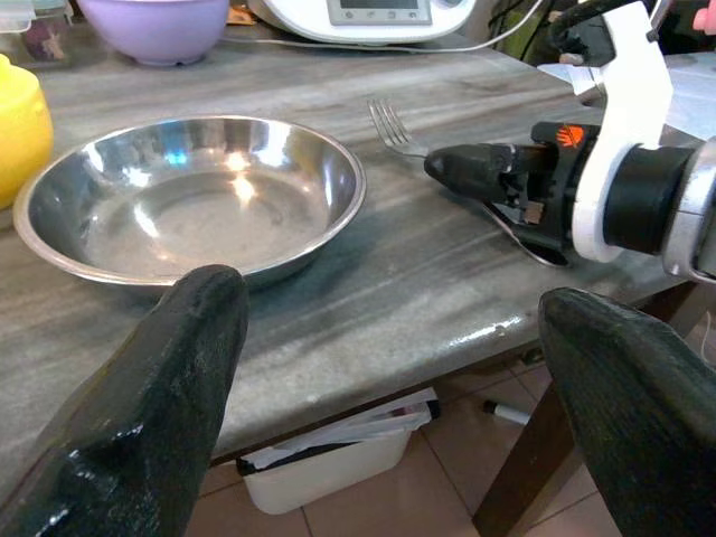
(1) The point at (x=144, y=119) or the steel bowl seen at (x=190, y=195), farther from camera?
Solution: The point at (x=144, y=119)
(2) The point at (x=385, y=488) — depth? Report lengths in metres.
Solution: ~0.857 m
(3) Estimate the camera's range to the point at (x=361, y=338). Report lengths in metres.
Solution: ~0.200 m
